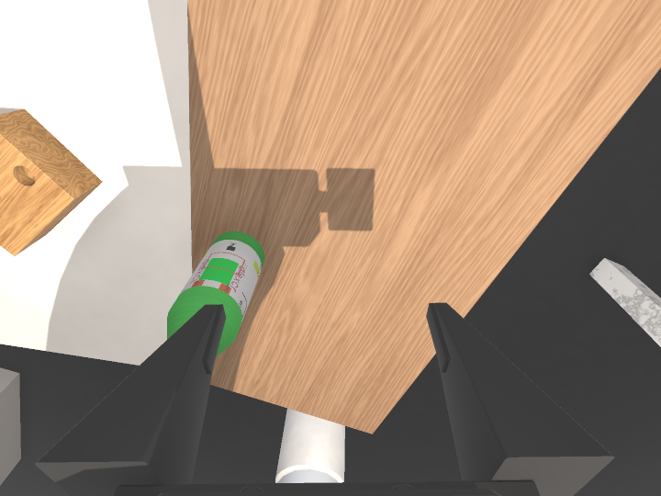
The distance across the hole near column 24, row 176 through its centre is 1.5cm.
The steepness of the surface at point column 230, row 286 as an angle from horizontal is 90°.
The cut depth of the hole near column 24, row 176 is 1.1cm.
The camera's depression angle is 60°.
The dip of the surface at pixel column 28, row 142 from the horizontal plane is 90°.
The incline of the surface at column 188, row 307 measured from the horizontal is 68°.
